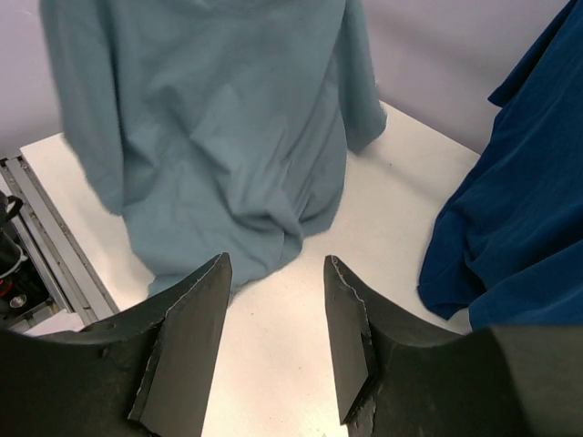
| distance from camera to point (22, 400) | 4.0 cm |
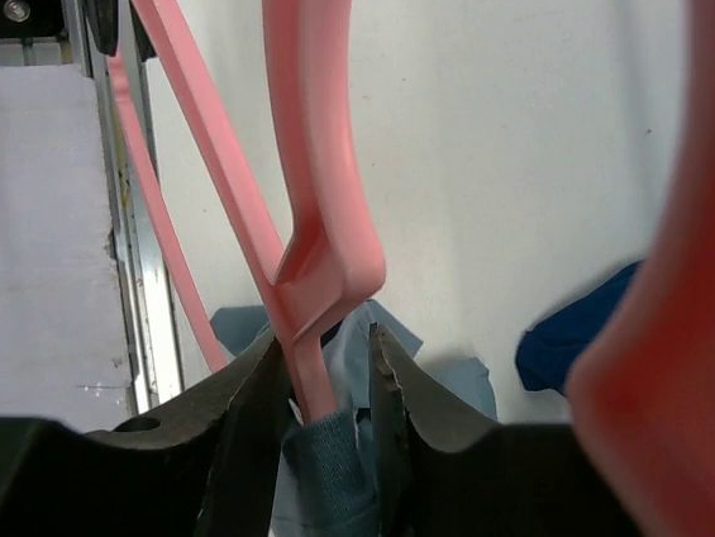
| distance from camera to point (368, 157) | 49.1 cm |
